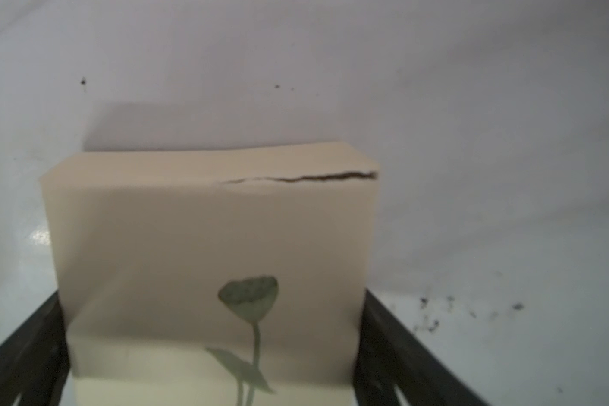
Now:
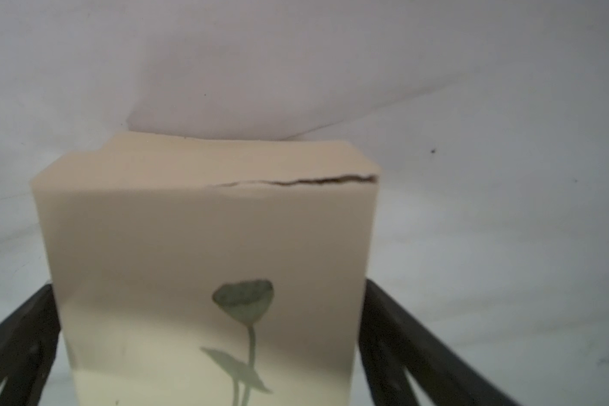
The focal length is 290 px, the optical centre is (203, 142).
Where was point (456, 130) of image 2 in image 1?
[101, 47]
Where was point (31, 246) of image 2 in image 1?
out of view
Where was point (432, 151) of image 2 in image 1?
[83, 82]
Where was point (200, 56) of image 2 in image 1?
out of view
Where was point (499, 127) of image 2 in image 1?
[153, 31]
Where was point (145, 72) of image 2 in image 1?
out of view
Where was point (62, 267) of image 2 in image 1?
moved
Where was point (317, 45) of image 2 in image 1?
out of view
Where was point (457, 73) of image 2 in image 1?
out of view
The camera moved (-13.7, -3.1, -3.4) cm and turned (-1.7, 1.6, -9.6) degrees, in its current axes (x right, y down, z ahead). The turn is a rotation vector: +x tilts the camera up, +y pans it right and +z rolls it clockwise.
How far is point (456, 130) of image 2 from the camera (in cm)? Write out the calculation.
Same point in image 1: (101, 47)
Lens distortion: small, but non-square pixels can throw off triangulation
Estimated depth ~ 12.3 cm
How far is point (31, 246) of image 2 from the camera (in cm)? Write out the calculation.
Same point in image 1: out of view, so can't triangulate
Estimated depth ~ 14.6 cm
